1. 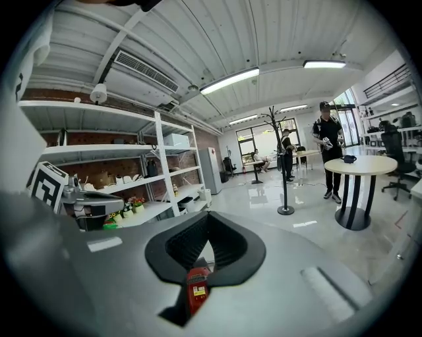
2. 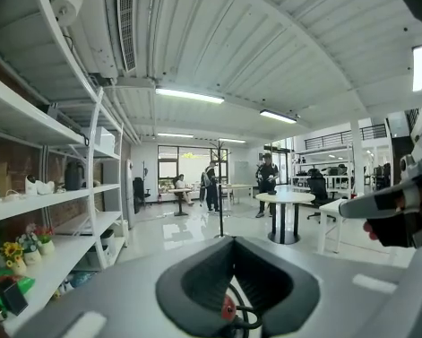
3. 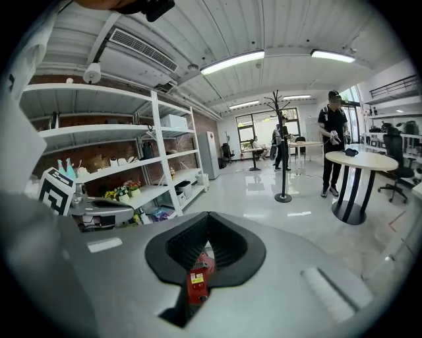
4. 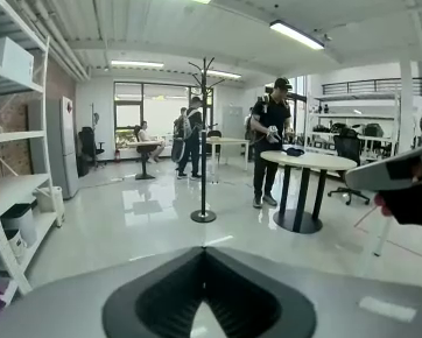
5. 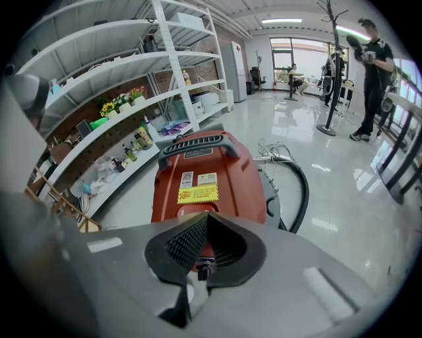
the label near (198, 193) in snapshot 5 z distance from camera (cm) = 13
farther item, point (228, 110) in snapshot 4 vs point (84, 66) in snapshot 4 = point (228, 110) in snapshot 4
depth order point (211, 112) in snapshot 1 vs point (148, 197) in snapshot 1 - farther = point (211, 112) in snapshot 1
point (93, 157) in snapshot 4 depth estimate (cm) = 413
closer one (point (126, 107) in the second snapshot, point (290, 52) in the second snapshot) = point (290, 52) in the second snapshot
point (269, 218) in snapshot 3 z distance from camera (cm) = 110
